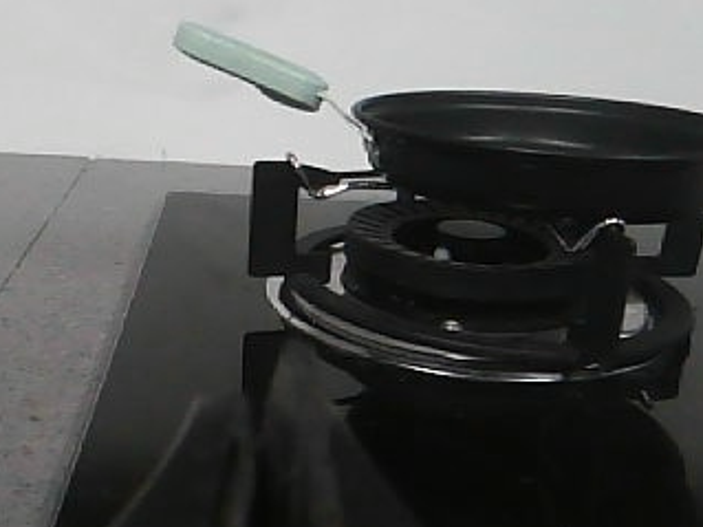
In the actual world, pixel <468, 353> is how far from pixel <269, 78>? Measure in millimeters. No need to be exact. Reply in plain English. Around 125 millimeters, point to point.
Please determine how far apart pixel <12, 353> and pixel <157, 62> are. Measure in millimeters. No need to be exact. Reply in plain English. It's about 348 millimeters.
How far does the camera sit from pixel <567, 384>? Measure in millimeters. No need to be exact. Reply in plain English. Estimated at 409 millimeters.
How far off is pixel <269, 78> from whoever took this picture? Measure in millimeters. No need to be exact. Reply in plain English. Estimated at 376 millimeters.
